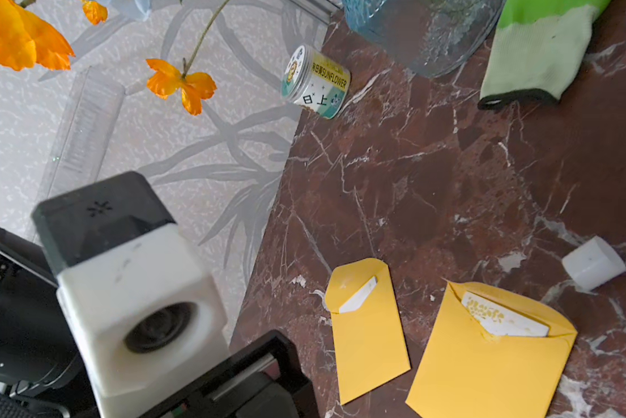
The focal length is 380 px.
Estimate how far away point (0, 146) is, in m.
0.66
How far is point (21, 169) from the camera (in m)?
0.67
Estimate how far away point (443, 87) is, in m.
0.42
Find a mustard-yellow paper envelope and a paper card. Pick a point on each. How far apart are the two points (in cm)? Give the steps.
Mustard-yellow paper envelope: pixel (485, 382), depth: about 28.7 cm
Paper card: pixel (504, 323), depth: about 28.5 cm
Offset in the image plane: about 4.4 cm
Depth offset = 28.7 - 28.5 = 0.2 cm
Straight-line distance = sqrt(offset in the image plane^2 + depth offset^2) = sqrt(4.4^2 + 0.2^2) = 4.4 cm
